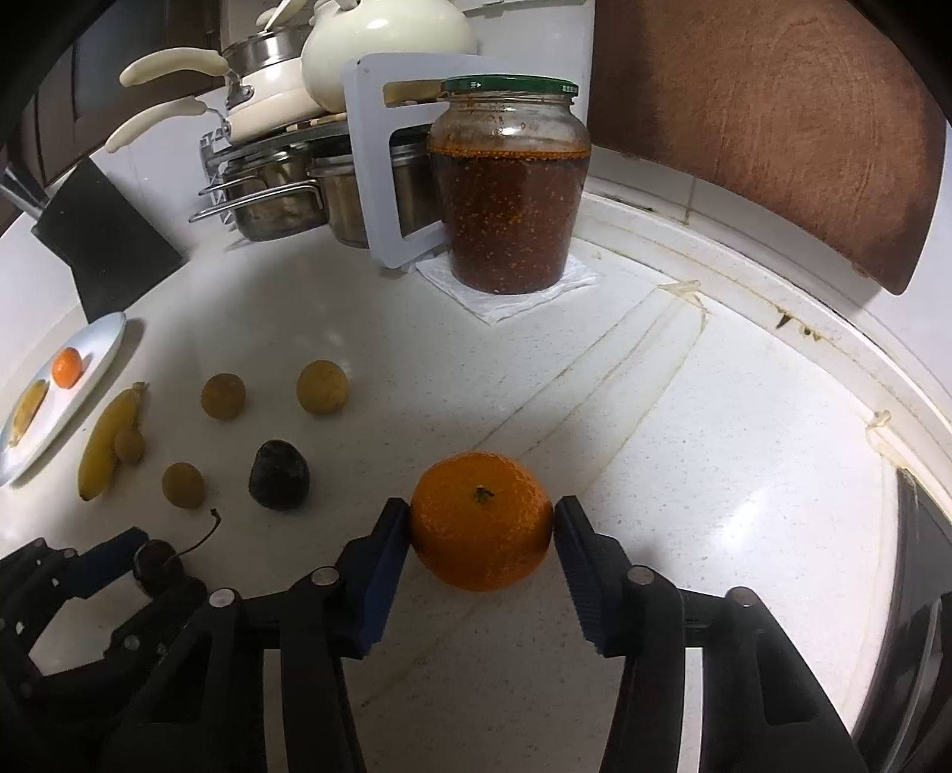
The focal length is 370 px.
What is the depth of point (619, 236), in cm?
28.5
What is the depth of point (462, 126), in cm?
16.1
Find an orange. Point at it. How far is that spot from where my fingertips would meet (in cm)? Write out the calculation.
Where the fingertips would meet: at (484, 509), depth ≈ 12.9 cm
Orange: at (481, 514), depth ≈ 10.2 cm
Ahead = object depth − fingertip depth = 10.2 − 12.9 = -2.7 cm
Right of the fingertips ≈ -0.1 cm
Down from the fingertips ≈ -0.6 cm
Straight-line distance = √(ahead² + right² + down²) = √((-2.7)² + (-0.1)² + (-0.6)²) = 2.8 cm
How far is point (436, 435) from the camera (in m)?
0.168
